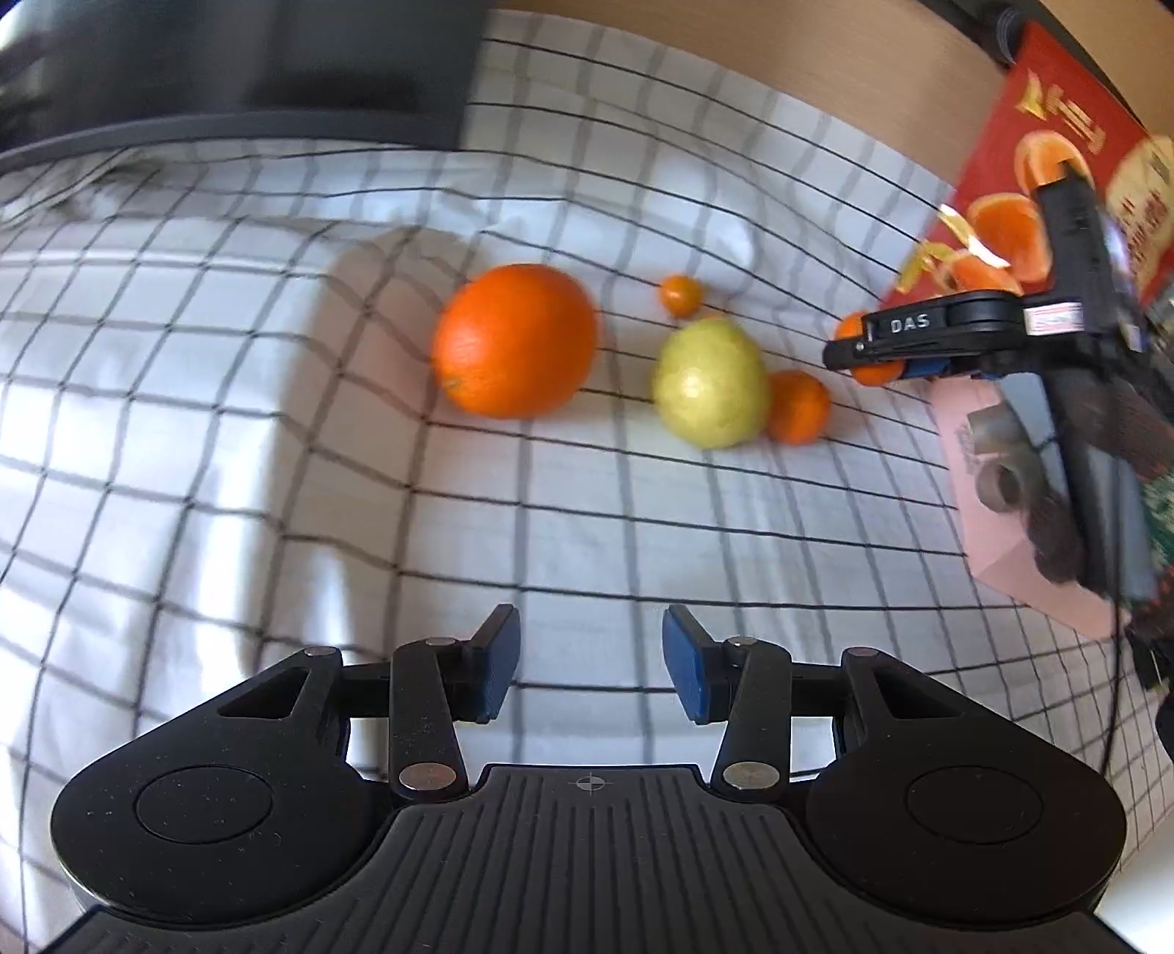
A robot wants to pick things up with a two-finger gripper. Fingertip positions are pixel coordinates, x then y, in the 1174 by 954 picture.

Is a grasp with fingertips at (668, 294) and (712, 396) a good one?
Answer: No

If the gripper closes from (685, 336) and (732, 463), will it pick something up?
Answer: Yes

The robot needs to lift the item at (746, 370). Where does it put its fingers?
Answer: [[638, 376], [778, 414]]

